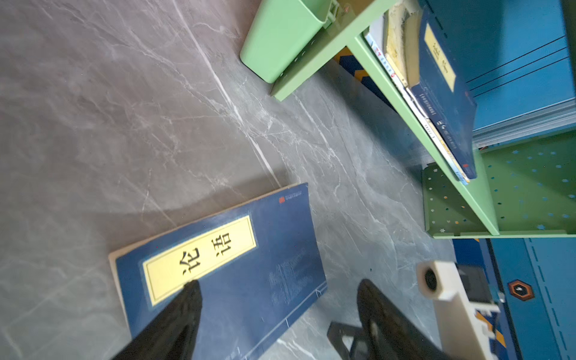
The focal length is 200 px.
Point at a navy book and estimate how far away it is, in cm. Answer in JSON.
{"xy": [436, 85], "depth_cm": 24.6}
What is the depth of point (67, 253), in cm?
13.5
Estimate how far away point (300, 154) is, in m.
0.29
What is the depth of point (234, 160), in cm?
22.6
